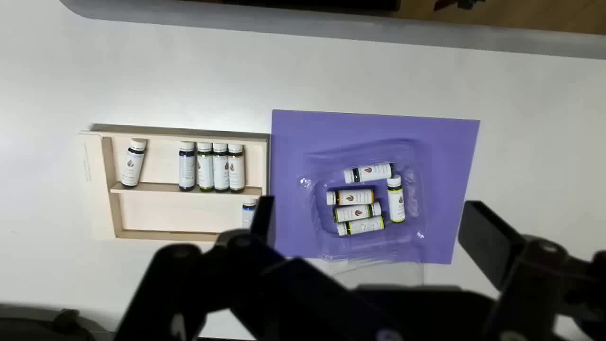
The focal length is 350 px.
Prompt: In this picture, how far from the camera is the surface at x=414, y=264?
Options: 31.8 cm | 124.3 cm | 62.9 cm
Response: 62.9 cm

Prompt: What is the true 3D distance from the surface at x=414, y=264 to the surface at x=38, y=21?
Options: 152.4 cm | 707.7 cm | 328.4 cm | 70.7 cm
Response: 70.7 cm

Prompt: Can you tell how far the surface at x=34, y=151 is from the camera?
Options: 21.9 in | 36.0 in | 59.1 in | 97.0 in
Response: 21.9 in

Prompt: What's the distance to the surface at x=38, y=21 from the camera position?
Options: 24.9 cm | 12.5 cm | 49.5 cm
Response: 49.5 cm

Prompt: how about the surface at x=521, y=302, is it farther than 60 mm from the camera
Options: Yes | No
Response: Yes

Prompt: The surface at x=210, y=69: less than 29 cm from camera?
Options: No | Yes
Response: No

